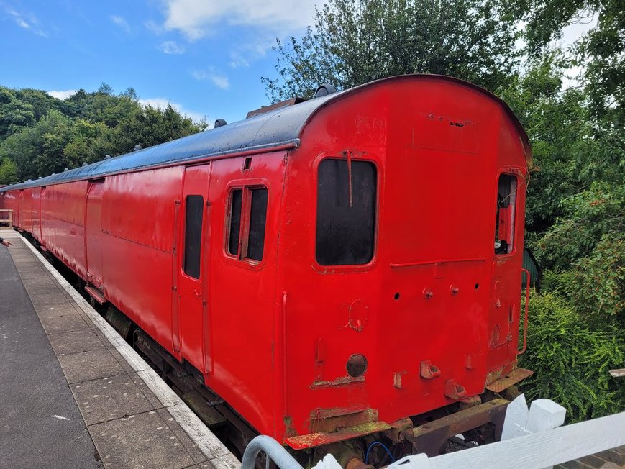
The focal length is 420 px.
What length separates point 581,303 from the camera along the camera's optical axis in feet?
20.2

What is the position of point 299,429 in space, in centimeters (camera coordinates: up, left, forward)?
(-135, 9, 291)

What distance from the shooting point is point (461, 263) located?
3541mm

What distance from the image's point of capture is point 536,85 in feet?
35.6

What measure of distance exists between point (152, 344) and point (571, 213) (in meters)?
8.00

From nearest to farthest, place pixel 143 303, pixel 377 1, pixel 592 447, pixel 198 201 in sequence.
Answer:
pixel 592 447
pixel 198 201
pixel 143 303
pixel 377 1

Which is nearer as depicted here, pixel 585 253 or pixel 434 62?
pixel 585 253

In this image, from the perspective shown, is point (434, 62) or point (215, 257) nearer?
point (215, 257)

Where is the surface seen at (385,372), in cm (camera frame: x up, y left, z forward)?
(-105, -55, 318)

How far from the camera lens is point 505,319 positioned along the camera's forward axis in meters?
4.02

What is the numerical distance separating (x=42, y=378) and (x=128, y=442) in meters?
1.94

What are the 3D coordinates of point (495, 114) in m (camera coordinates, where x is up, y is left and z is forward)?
(1.06, -1.60, 3.70)

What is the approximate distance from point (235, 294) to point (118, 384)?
2220 millimetres

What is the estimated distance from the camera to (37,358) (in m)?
5.29

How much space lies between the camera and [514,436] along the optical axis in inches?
122

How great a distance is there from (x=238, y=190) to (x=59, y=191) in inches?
439

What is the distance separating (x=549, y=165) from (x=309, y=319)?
933 cm

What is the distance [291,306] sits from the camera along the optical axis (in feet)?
9.32

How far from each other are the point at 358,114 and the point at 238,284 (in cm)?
158

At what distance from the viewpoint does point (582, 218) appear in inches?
283

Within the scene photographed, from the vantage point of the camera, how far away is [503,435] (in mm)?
3199

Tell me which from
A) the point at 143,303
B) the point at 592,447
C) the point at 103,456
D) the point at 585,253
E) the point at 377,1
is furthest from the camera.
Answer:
the point at 377,1
